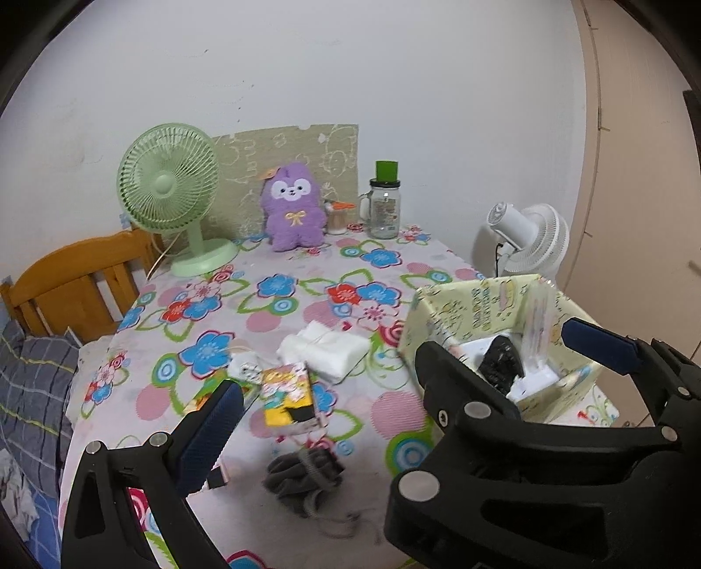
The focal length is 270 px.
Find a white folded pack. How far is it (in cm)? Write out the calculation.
Position in the image: (324, 350)
Edge pixels: (283, 339), (364, 365)
Apparent size = sqrt((364 - 283)^2 + (365 - 339)^2) = 85 px
Actual size ≈ 9.9 cm
Depth = focal length * actual size / apparent size = 270 * 9.9 / 85 = 31.4 cm
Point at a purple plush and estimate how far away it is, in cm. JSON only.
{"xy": [294, 210], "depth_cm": 55.3}
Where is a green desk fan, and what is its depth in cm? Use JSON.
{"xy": [169, 201], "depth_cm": 37.1}
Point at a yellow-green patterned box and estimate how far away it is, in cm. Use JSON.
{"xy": [473, 302], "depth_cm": 28.1}
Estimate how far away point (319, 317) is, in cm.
38.4
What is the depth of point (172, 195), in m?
0.37
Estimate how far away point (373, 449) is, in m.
0.22
